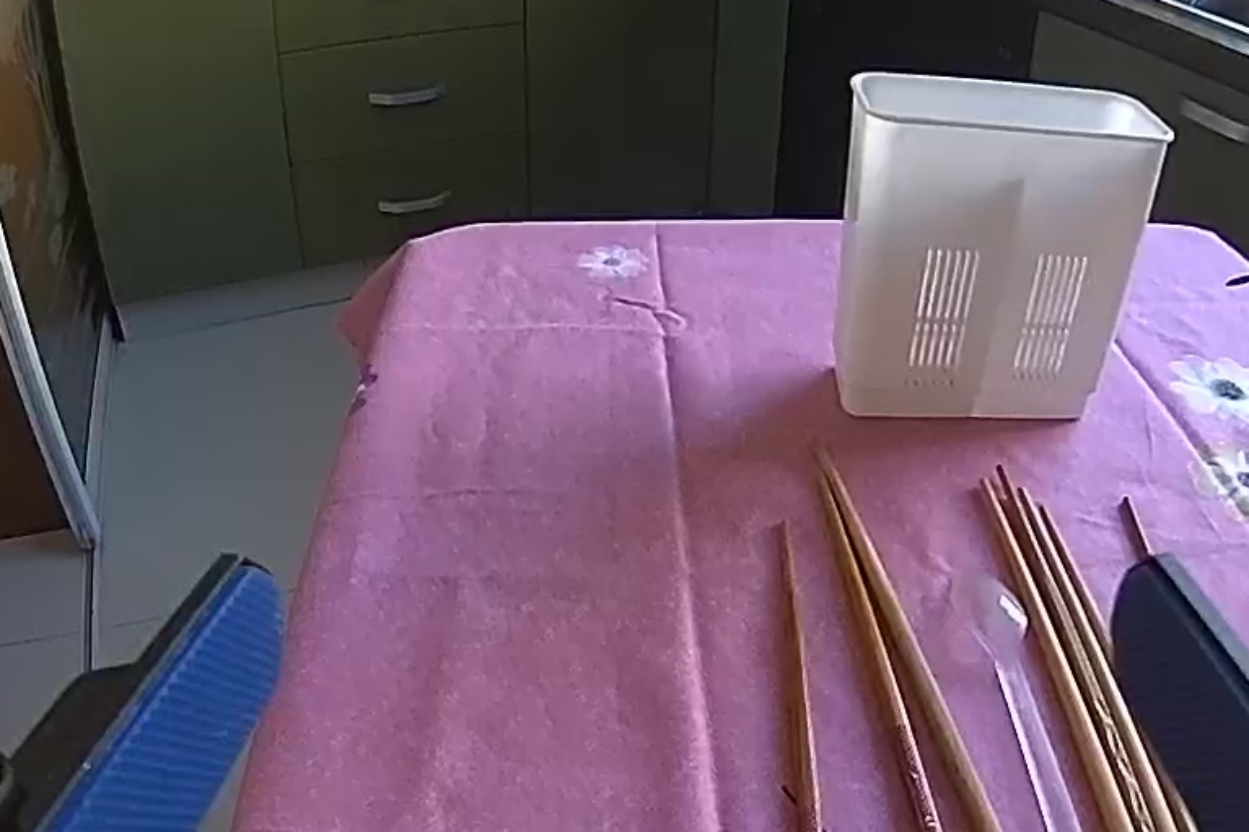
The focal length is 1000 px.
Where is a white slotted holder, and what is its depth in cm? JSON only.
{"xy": [990, 262], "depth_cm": 44.3}
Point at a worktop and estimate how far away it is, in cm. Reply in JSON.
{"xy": [541, 686], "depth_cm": 34.1}
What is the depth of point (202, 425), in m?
1.584
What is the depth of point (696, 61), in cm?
203.9
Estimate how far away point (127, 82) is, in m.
1.547
